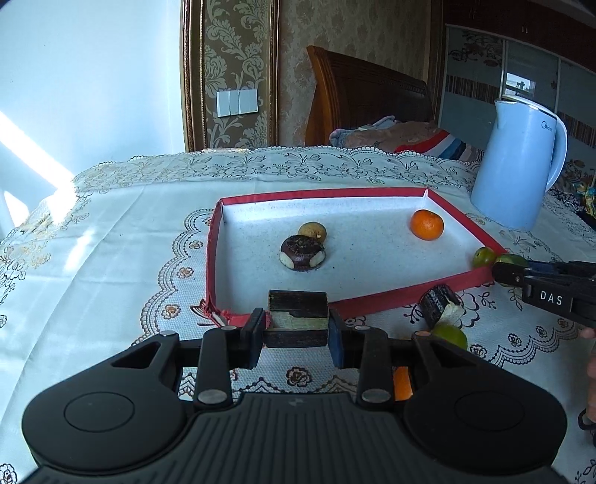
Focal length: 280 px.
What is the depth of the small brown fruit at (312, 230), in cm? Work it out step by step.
Actual size ≈ 2.9 cm
Endpoints: (301, 226), (326, 235)
Size in pixels = √((326 - 301)² + (235 - 226)²) = 27 px
Distance from the camera = focal length · actual size / size in pixels = 280 · 2.9 / 27 = 30.1 cm
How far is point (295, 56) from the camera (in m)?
1.02
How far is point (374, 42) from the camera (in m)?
1.39
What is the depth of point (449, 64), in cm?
261.1
